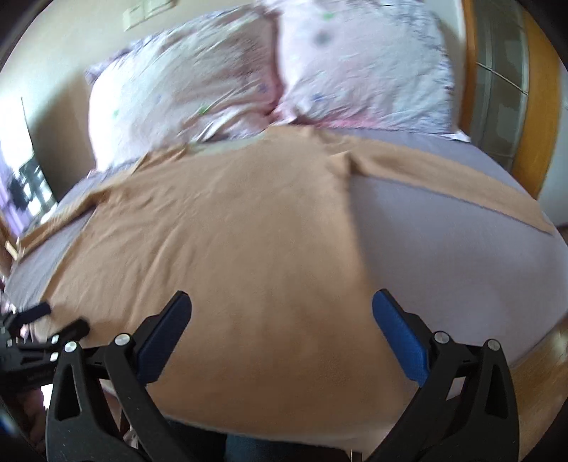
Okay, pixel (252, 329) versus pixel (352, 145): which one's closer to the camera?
pixel (252, 329)
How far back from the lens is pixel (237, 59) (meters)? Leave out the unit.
0.337
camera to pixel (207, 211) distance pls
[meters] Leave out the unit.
0.235
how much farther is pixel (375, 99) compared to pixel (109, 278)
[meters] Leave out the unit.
0.177
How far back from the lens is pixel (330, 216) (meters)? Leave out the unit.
0.203
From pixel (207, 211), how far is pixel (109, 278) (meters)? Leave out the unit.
0.138
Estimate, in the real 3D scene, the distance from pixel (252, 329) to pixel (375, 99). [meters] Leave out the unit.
0.442
